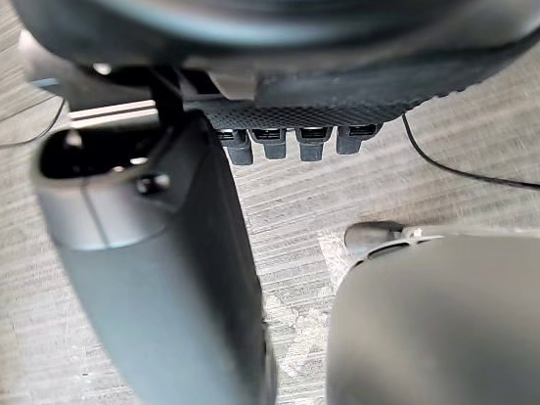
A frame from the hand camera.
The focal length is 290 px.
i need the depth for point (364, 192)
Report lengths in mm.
589 millimeters or so.
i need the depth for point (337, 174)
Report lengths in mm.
607 millimeters or so.
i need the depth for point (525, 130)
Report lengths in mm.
509 millimeters or so.
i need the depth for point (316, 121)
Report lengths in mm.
92 millimeters or so.
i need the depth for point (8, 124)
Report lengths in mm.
868 millimeters or so.
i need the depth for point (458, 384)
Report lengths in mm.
114 millimeters or so.
